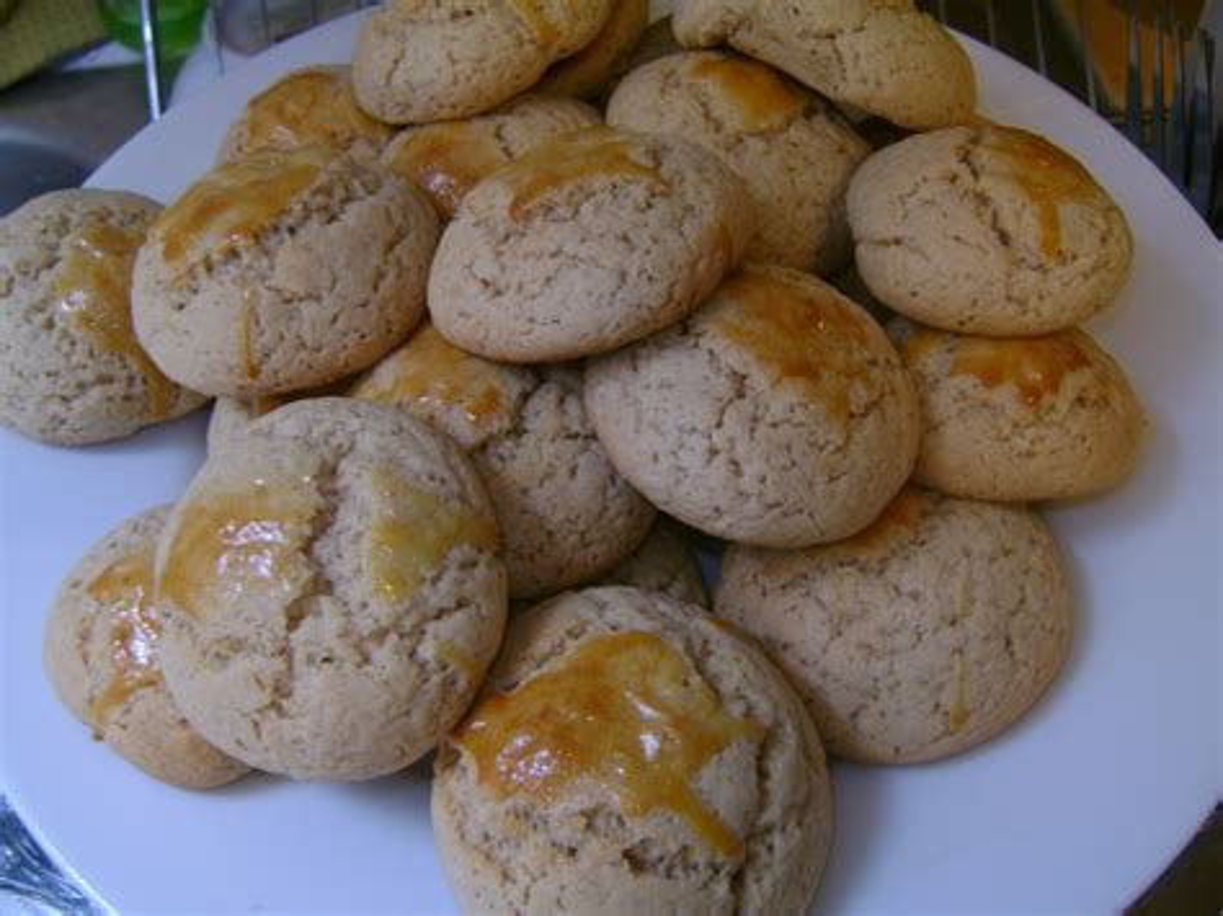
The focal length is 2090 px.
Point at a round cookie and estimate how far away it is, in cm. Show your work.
Pixel: (331, 592)
Edges: (290, 775), (372, 406)
Size in the image = sqrt((372 - 290)^2 + (775 - 406)^2) = 378 px
True size: about 6.3 cm
Distance from the camera = focal length * true size / size in the image = 2090 * 6.3 / 378 = 34.8 cm
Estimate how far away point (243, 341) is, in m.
0.382
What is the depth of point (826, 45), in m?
0.411
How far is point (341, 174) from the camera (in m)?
0.398
